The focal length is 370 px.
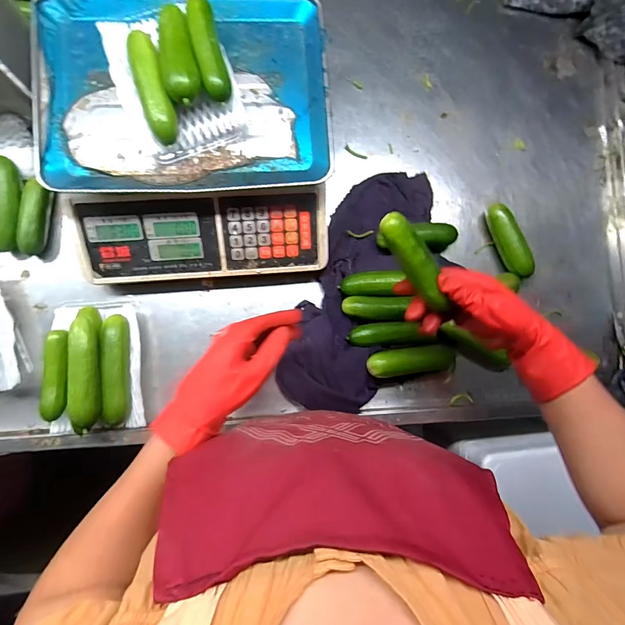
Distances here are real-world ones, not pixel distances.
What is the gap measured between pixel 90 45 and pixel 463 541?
0.608 m

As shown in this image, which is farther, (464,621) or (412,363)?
(412,363)

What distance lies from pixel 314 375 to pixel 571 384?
279 millimetres

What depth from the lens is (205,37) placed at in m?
0.385

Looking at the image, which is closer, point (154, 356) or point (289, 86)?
point (289, 86)

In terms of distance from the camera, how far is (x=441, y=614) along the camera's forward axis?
0.188 metres

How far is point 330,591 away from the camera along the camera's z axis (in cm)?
19.7

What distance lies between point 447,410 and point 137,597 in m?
0.431

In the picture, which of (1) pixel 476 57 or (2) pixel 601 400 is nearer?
(2) pixel 601 400

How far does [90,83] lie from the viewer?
423 millimetres

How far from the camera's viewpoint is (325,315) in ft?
1.670

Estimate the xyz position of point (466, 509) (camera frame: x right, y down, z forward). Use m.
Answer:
(0.103, 0.131, 0.245)

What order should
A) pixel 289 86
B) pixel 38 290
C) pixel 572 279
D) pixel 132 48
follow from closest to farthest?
pixel 132 48
pixel 289 86
pixel 38 290
pixel 572 279

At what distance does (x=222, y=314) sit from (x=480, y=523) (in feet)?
1.297

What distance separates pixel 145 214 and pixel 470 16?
59.8 cm

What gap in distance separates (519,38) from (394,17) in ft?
0.691

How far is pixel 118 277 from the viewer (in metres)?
0.477

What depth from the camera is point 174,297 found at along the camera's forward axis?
1.690 ft

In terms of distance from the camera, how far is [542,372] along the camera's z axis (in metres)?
0.374

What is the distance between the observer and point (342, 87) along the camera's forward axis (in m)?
0.549

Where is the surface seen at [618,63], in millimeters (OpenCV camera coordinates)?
(489, -398, 588)

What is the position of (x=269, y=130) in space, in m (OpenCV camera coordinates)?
(-0.052, -0.220, 0.441)

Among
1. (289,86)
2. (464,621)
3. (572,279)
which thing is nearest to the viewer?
(464,621)
